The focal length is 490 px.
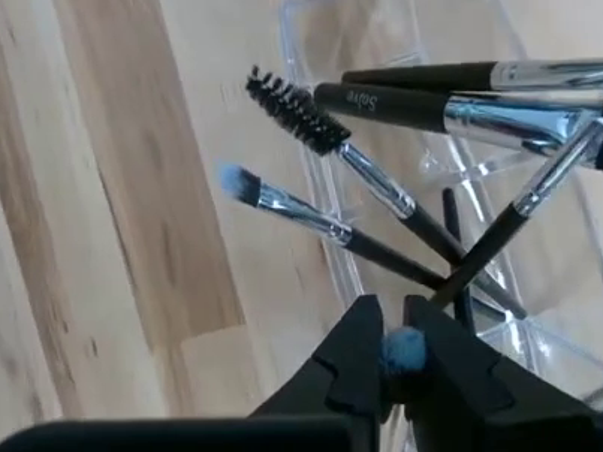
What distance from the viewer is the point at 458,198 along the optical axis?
200 mm

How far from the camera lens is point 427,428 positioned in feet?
0.260

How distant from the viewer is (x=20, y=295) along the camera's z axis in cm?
21.9

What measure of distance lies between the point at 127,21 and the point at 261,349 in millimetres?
149

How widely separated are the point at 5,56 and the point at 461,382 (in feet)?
0.755

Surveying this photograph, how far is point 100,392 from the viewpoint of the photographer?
217mm

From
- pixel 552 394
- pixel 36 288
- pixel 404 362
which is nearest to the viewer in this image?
pixel 552 394

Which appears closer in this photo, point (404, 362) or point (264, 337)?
point (404, 362)

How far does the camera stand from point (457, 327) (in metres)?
0.085

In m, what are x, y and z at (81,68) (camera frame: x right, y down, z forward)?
(-0.092, -0.066, 0.214)

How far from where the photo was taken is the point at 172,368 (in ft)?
0.700

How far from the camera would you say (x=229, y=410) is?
0.212 meters

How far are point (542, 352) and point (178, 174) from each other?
0.172m

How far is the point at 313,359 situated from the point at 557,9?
7.67 inches

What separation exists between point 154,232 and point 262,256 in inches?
1.84

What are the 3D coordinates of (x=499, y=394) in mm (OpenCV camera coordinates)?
(26, 22, 61)

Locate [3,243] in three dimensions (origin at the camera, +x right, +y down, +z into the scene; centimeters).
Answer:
(-12.6, 0.8, 21.9)

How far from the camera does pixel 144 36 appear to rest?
211 millimetres

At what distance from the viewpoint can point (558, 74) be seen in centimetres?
10.6

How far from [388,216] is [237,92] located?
0.082m

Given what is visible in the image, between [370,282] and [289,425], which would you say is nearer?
[289,425]

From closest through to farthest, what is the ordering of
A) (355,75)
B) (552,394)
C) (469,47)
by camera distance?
(552,394) → (355,75) → (469,47)

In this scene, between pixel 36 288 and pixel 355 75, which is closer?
pixel 355 75
